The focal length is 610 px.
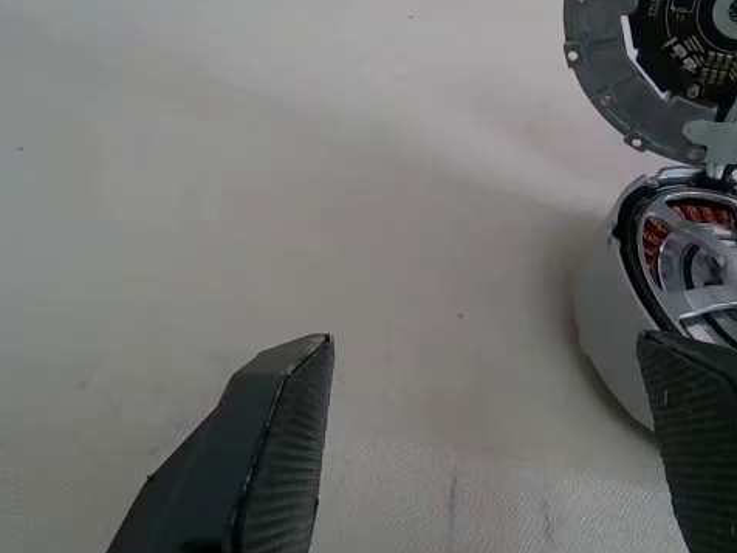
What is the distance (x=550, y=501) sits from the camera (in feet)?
0.454

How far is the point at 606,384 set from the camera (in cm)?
15.5

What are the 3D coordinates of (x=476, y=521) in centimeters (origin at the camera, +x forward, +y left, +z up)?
(13.4, -2.4, -5.5)

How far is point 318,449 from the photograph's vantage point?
0.294 ft

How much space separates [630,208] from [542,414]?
0.063 metres

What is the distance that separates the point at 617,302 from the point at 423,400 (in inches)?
2.21

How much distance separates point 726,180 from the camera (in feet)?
0.567

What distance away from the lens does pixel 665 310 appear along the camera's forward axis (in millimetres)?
145

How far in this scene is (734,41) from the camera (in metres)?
0.150

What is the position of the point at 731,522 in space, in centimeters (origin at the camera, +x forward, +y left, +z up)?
(6.8, -4.4, -3.0)

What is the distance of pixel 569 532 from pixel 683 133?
0.380ft

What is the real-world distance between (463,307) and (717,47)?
0.317 ft

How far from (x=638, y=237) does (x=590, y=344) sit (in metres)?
0.032

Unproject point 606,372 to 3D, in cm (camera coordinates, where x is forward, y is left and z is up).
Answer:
(15.5, -6.2, -2.5)

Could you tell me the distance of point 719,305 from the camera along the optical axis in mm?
146

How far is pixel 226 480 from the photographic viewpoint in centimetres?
6.3

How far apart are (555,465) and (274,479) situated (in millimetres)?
96

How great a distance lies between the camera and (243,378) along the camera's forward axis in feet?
0.256
